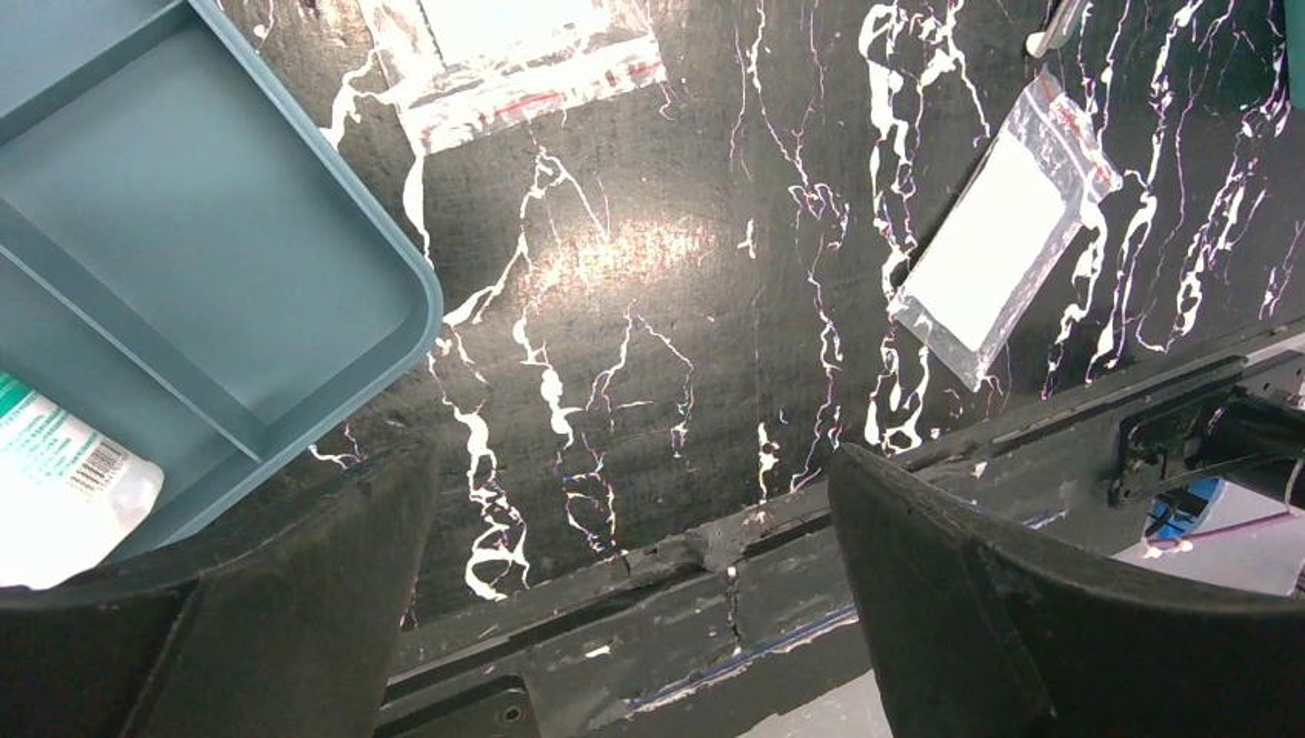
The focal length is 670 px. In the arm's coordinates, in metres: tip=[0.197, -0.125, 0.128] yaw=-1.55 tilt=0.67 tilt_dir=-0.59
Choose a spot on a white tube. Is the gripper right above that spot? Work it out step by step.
White tube: pixel (62, 478)
Going straight down, the gripper lands at: (507, 327)
Offset right in the image ≈ -0.128 m
Offset up in the image ≈ -0.017 m
Image right, in the arm's axes = (cos(yaw), sin(yaw)) = (cos(-1.55), sin(-1.55)) = (0.021, -1.000)
Image up, in the arm's axes = (-sin(yaw), cos(yaw)) = (1.000, 0.021)
Move = offset right × image right + offset up × image up = -0.128 × (0.021, -1.000) + (-0.017) × (1.000, 0.021) = (-0.020, 0.128) m
New position = tip + move = (0.197, -0.125) + (-0.020, 0.128) = (0.177, 0.003) m
Length of the move = √((-0.020)² + 0.128²) = 0.130 m
Lined up (within 0.02 m)? 0.130 ≥ 0.02, so no
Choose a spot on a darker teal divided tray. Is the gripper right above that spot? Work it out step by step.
Darker teal divided tray: pixel (170, 262)
Going straight down, the gripper lands at: (507, 327)
Offset right in the image ≈ -0.101 m
Offset up in the image ≈ 0.032 m
Image right, in the arm's axes = (cos(yaw), sin(yaw)) = (cos(-1.55), sin(-1.55)) = (0.021, -1.000)
Image up, in the arm's axes = (-sin(yaw), cos(yaw)) = (1.000, 0.021)
Move = offset right × image right + offset up × image up = -0.101 × (0.021, -1.000) + 0.032 × (1.000, 0.021) = (0.030, 0.102) m
New position = tip + move = (0.197, -0.125) + (0.030, 0.102) = (0.227, -0.023) m
Length of the move = √(0.030² + 0.102²) = 0.106 m
Lined up (within 0.02 m)? 0.106 ≥ 0.02, so no
